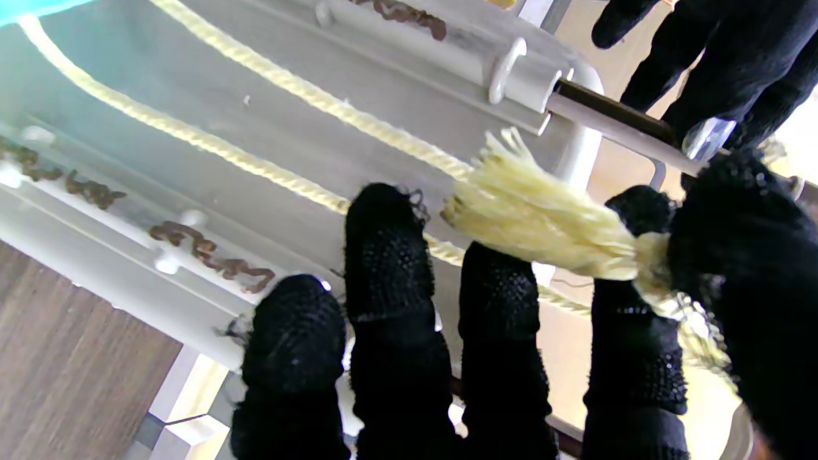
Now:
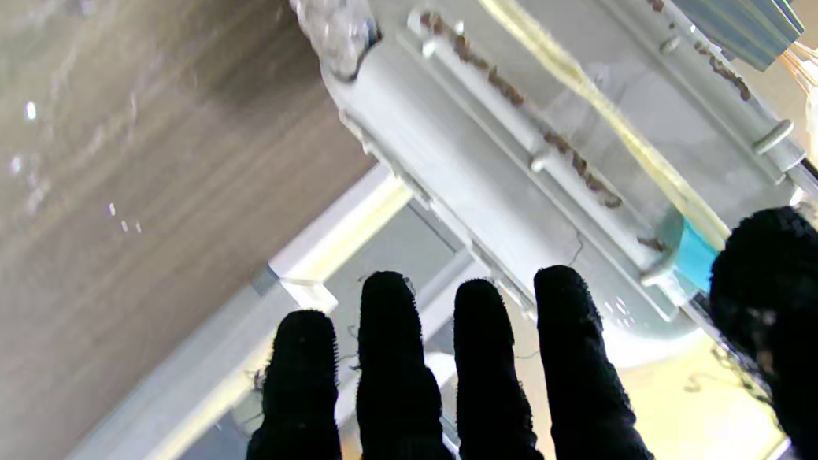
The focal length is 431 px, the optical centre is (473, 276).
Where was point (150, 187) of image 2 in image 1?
out of view
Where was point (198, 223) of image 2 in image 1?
out of view
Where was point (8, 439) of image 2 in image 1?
out of view
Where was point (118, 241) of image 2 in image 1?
out of view
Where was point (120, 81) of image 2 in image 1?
out of view
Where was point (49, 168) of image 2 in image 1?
out of view
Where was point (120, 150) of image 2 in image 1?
out of view
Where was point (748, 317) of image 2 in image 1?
on the gripper
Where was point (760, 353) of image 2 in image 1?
on the gripper
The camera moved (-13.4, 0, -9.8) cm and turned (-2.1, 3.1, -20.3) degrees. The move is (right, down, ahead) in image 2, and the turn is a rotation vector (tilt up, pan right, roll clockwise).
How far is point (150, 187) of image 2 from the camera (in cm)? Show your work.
Match in image 1: out of view, so can't triangulate
Depth ≈ 27.2 cm
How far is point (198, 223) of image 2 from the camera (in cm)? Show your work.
Match in image 1: out of view, so can't triangulate
Depth ≈ 34.6 cm
